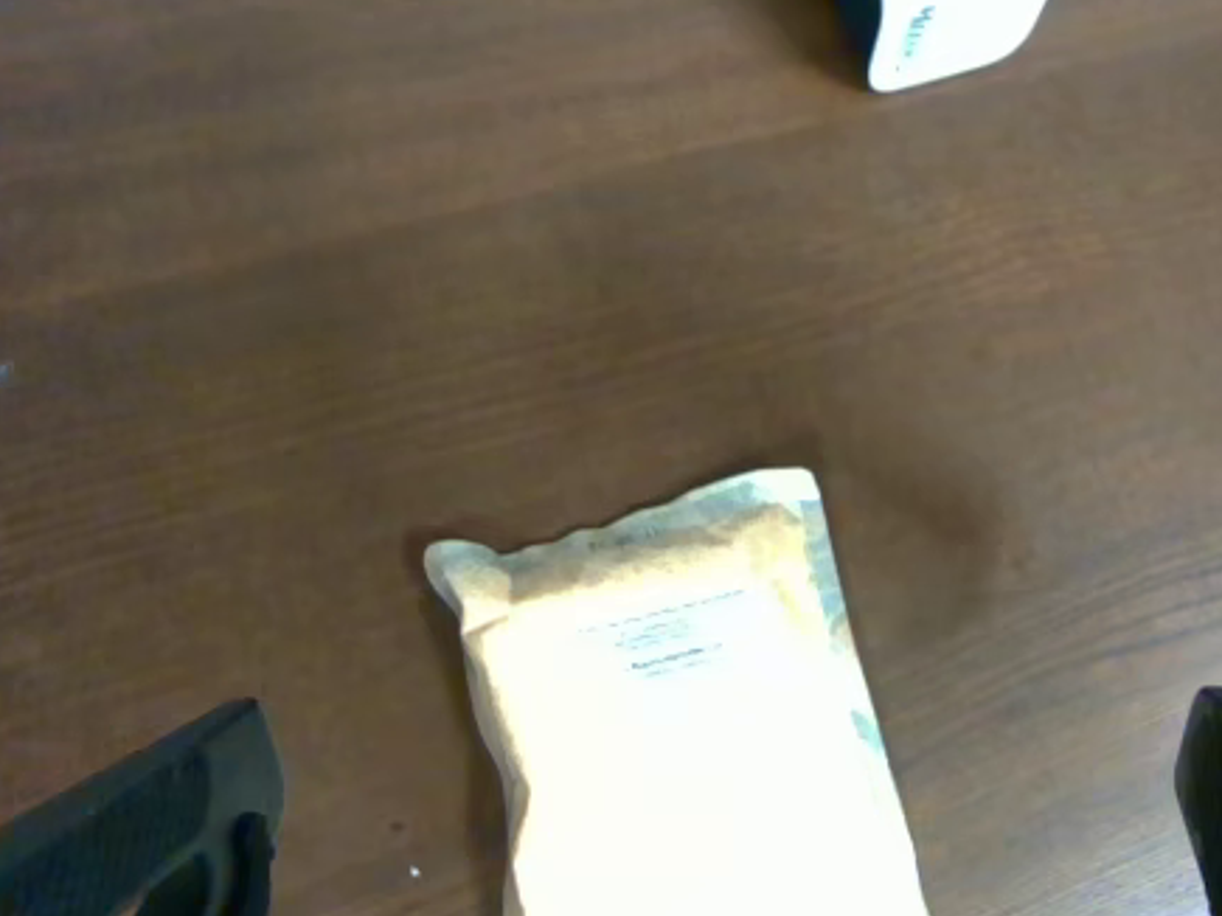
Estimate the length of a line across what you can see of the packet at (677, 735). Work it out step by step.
True size: about 13.3 cm
Edges: (504, 774), (866, 693)
Size in pixels = sqrt((866 - 504)^2 + (774 - 693)^2) = 371 px
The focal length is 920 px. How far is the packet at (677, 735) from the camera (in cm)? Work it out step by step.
Distance = focal length * true size / size in pixels = 920 * 13.3 / 371 = 33.0 cm
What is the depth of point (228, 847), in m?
0.09
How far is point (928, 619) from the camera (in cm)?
36.8
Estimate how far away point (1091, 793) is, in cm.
35.9
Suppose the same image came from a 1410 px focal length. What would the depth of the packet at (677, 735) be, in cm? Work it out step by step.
Distance = focal length * true size / size in pixels = 1410 * 13.3 / 371 = 50.5 cm
